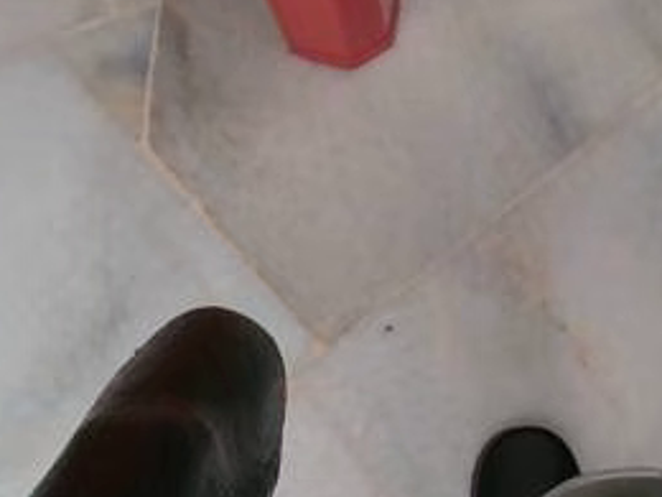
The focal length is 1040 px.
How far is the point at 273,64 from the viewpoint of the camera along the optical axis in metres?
0.670

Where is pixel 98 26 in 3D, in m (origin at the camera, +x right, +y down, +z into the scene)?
(-0.145, -0.138, 0.681)

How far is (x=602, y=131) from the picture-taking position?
649 millimetres

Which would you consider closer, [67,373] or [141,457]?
[141,457]

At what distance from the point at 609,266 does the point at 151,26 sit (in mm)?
325

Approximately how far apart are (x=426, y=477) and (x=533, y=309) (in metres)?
0.123

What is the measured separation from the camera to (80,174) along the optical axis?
669mm

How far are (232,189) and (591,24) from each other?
0.252m

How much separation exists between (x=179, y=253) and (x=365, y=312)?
0.120 m

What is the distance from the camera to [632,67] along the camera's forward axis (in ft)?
2.145

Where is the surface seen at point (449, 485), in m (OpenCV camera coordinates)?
(0.071, 0.145, 0.622)

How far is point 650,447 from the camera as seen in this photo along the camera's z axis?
0.617 metres

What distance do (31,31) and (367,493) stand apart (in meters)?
0.357

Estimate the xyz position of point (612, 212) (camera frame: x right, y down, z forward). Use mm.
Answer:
(176, -23, 641)

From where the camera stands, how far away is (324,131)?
66.1 centimetres

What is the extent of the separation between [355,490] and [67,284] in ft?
0.714

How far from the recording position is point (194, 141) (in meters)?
0.666

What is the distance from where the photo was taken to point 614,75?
0.654 meters

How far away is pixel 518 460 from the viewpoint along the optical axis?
59.5cm

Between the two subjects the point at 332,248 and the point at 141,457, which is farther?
the point at 332,248
